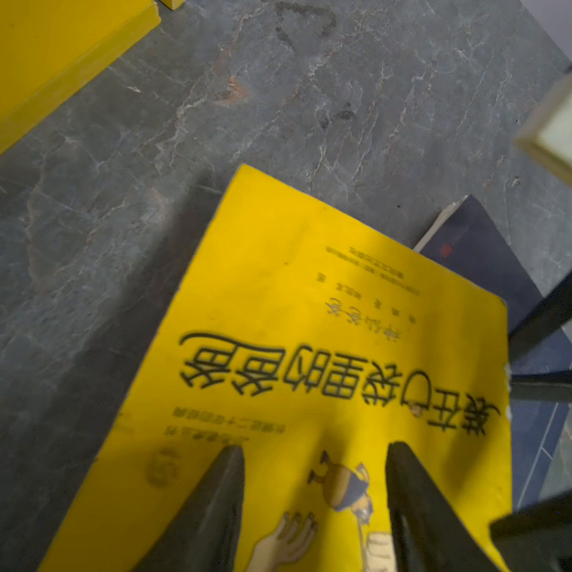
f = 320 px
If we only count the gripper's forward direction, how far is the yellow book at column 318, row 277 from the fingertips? around 5.2 cm
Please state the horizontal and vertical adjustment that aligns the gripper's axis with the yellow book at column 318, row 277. 0.4 cm right, 3.3 cm up
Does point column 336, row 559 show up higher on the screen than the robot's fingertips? no
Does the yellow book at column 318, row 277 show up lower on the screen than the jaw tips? no
